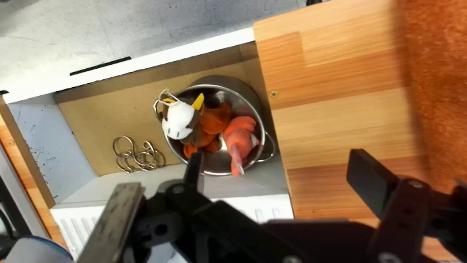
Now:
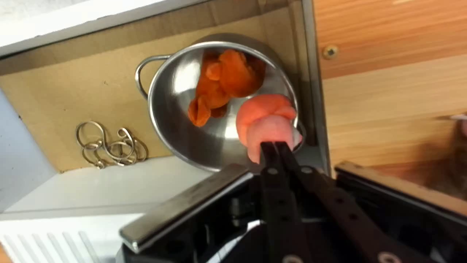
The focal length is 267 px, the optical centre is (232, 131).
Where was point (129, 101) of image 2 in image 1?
[152, 121]
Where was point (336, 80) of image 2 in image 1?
[279, 110]
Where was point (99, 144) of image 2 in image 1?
[129, 154]
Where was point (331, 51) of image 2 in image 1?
[274, 93]
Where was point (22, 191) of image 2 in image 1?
[72, 188]
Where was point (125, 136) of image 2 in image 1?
[148, 148]
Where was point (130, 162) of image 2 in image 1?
[151, 168]
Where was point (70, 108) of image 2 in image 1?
[109, 126]
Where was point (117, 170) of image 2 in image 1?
[142, 174]
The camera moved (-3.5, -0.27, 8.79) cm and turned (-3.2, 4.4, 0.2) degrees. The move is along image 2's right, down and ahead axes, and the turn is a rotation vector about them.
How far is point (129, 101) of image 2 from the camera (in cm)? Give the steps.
In image 1: (152, 121)
Lens distortion: small
Without the rotation = (152, 121) rotated by (3.2, -4.4, -0.2) degrees = (129, 106)
Disparity in y = 106 − 101 = 5 px, too small to triangulate
Estimated depth ≈ 28.7 cm
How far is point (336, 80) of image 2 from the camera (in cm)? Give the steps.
In image 1: (279, 110)
Lens distortion: small
Without the rotation = (279, 110) rotated by (3.2, -4.4, -0.2) degrees = (258, 95)
Disparity in x = 258 − 336 = -78 px
Pixels from centre = 258 − 232 = 26 px
Depth = (focal length × move right − pixels from centre × move ahead) ÷ disparity = (267 × (-3.5) − 26 × 8.79) ÷ (-78) = (-934.5 − 228.54) ÷ (-78) = -1163.04 ÷ (-78) = 14.9 cm
